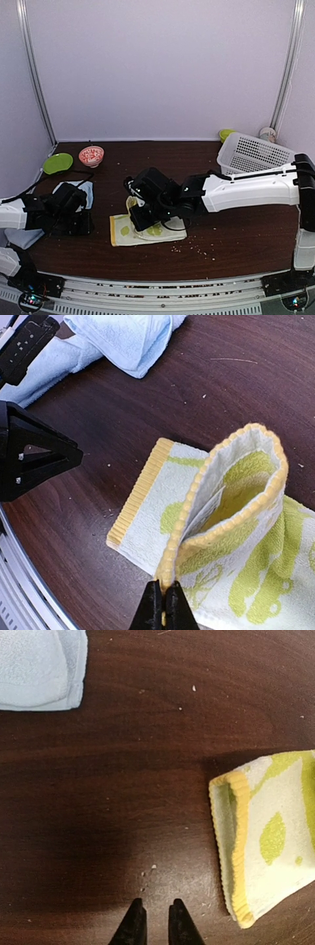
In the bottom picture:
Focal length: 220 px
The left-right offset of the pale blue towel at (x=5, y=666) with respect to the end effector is 9 centimeters left.
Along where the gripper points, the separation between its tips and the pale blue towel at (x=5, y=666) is 5 centimeters.
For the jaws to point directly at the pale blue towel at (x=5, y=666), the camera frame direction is up.
